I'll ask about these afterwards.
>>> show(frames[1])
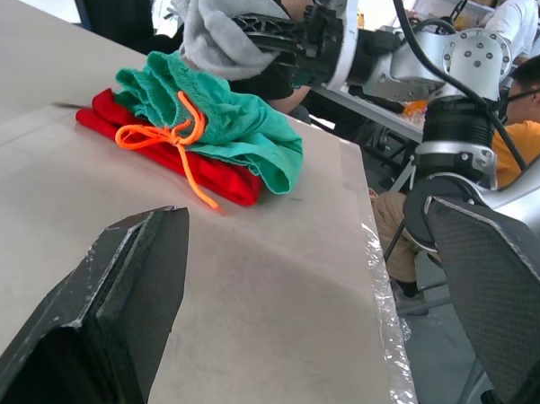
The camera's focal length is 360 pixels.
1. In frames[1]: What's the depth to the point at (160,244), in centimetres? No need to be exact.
around 7cm
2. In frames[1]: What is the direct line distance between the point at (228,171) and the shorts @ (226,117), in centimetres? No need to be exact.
around 6cm
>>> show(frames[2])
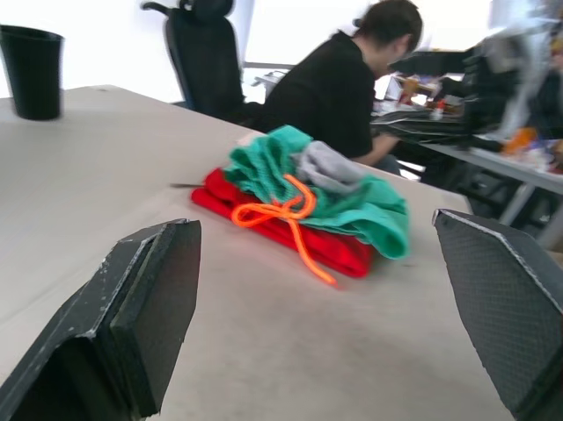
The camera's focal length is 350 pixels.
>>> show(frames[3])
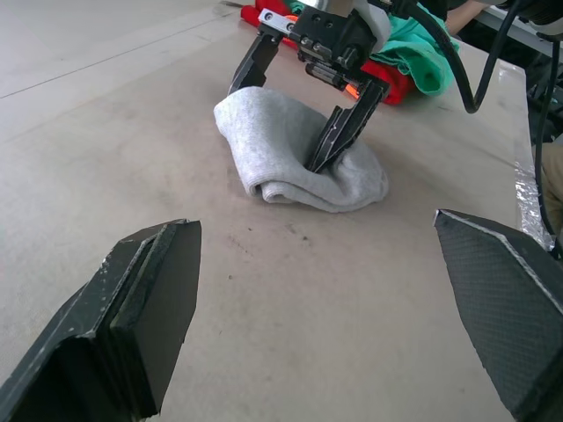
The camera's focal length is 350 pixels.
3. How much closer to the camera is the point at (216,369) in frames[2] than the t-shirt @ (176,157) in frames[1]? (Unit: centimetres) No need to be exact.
13cm
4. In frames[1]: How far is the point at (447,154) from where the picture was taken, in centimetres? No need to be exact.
around 29cm
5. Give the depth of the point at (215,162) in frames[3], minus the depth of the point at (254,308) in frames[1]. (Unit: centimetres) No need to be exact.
-3cm
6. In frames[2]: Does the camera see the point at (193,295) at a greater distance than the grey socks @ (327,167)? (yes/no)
no
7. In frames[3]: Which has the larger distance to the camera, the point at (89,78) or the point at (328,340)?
the point at (89,78)
